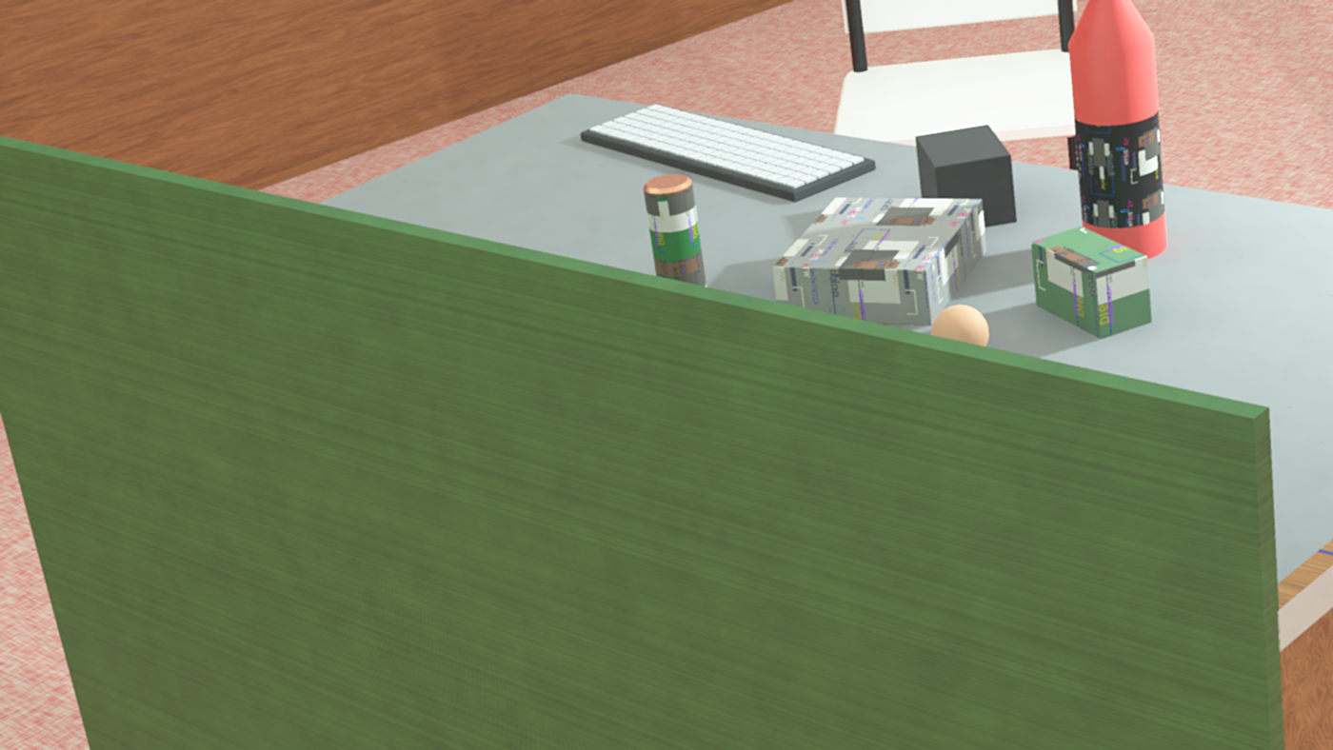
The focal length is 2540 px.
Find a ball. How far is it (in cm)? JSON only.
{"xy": [962, 325], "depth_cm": 249.4}
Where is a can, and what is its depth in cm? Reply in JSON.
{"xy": [674, 228], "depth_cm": 273.4}
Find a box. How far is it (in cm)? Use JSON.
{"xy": [968, 170], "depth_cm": 282.9}
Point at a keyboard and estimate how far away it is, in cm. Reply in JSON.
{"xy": [728, 152], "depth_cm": 317.2}
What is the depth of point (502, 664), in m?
2.46
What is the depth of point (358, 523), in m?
2.54
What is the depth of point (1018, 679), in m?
1.97
